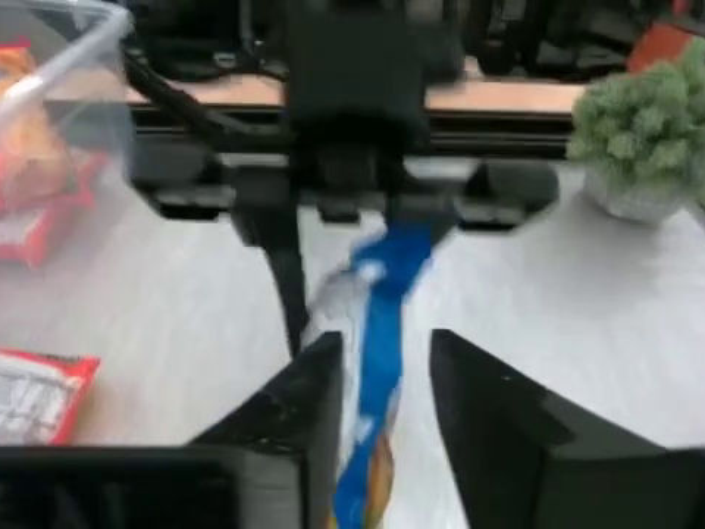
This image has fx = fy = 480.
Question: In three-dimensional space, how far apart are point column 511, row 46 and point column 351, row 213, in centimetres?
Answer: 270.3 centimetres.

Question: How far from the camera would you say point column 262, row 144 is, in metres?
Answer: 0.492 metres.

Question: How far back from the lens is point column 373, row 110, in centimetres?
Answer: 15.7 centimetres.

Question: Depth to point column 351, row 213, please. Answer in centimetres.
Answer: 21.9 centimetres.

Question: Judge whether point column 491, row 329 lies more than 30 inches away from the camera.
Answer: Nope.

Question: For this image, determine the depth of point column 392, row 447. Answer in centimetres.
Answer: 29.1 centimetres.

